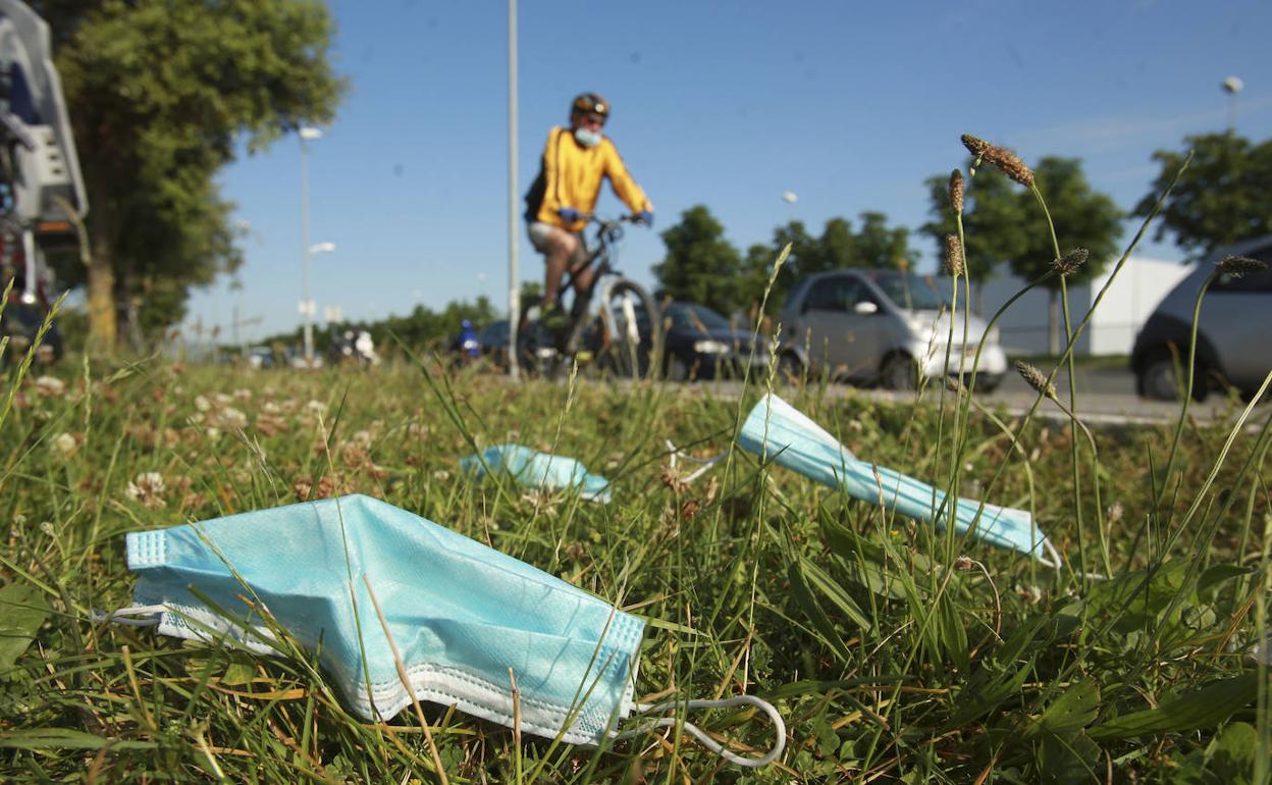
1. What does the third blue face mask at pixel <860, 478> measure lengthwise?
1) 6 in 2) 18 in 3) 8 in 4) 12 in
1)
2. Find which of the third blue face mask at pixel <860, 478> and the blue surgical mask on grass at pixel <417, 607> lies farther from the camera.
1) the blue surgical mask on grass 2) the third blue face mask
2)
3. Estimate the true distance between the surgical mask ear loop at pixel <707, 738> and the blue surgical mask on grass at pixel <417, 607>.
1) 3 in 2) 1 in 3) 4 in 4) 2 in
3)
